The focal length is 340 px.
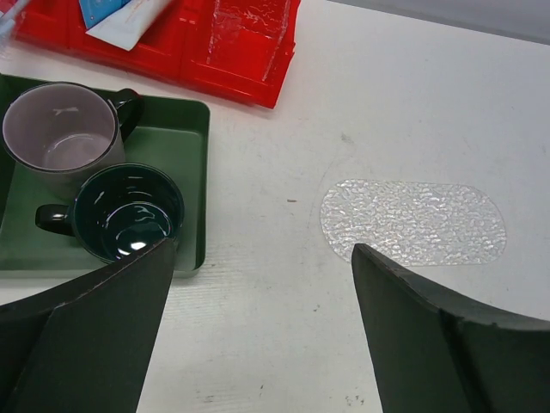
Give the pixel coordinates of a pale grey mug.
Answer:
(60, 129)

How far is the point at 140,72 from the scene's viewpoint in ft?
1.366

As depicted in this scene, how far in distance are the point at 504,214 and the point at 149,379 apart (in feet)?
1.721

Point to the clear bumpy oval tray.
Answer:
(412,221)

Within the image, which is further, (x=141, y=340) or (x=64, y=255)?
(x=64, y=255)

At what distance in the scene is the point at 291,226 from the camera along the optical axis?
1.335 ft

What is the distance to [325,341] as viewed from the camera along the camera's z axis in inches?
14.74

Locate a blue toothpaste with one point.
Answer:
(99, 10)

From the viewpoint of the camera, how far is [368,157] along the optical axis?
47.1 centimetres

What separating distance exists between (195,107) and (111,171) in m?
0.123

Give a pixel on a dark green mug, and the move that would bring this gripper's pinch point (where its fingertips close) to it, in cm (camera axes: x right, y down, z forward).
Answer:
[129,211], offset (-14.3, -1.6, 19.7)

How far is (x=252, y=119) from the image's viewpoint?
1.444 ft

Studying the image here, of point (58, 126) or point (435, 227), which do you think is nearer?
point (58, 126)

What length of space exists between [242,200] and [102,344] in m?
0.315

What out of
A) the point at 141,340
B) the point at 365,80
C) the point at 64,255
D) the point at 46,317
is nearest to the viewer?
the point at 46,317

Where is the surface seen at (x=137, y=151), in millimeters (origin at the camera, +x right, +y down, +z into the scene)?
(-154, -66, 383)

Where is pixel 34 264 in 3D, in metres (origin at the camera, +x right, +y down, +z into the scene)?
(-0.229, 0.052, 0.321)

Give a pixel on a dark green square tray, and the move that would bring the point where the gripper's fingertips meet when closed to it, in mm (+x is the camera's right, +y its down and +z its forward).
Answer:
[193,172], offset (-87, -61, 244)

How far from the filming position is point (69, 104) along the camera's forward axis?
1.036 feet

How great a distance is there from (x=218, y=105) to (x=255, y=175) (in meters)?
0.105

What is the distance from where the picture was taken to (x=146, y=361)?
0.397 feet

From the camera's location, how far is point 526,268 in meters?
0.484

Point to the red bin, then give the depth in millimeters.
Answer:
(232, 60), 453 millimeters
